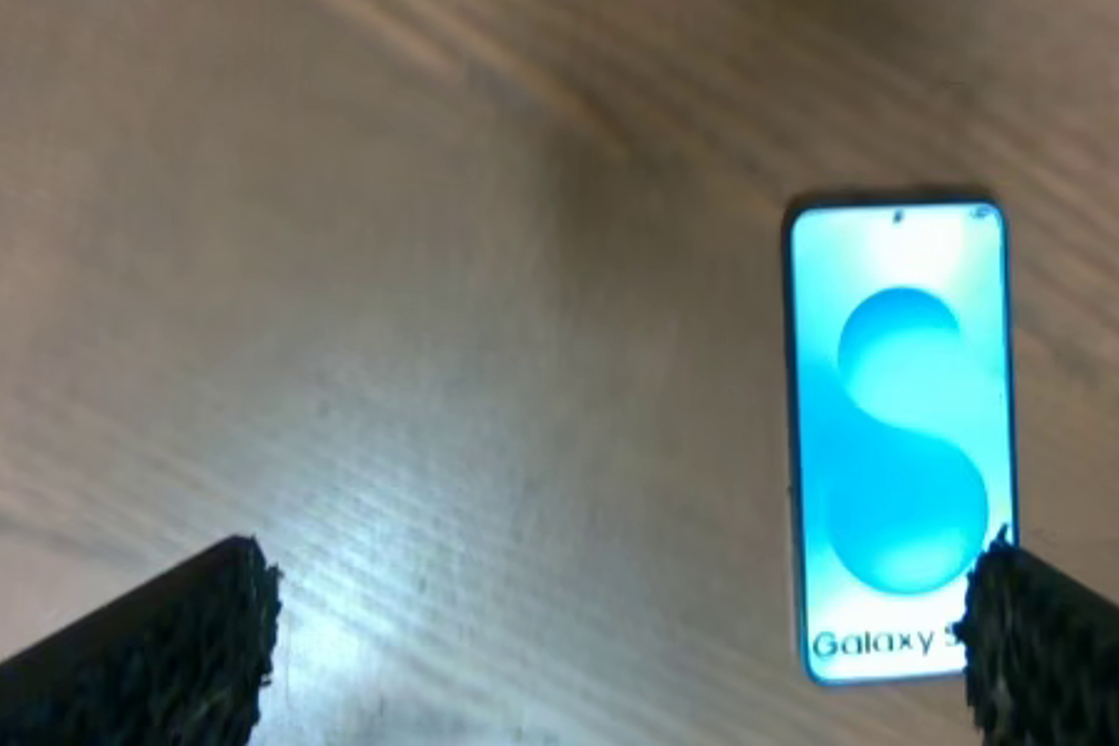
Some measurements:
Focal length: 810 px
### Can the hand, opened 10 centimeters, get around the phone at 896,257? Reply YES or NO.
YES

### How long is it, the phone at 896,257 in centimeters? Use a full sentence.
The longest side of the phone at 896,257 is approximately 15.8 centimeters.

